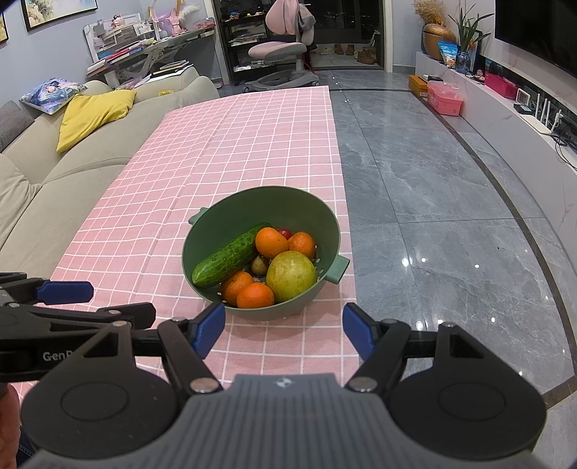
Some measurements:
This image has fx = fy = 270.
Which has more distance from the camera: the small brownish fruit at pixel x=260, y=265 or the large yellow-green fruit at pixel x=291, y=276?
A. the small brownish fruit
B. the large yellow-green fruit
A
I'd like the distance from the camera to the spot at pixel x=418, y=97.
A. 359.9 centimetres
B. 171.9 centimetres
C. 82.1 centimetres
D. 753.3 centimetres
B
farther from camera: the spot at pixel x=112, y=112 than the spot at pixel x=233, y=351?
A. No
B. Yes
B
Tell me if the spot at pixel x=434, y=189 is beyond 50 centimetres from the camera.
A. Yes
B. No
A
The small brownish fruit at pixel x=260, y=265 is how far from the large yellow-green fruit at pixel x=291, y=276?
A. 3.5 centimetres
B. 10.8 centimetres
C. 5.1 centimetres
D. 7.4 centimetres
D
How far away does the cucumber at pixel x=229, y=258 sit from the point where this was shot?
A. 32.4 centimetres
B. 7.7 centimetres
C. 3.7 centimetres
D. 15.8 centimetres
A
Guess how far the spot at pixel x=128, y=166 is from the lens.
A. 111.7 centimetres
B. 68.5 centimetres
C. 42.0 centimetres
B
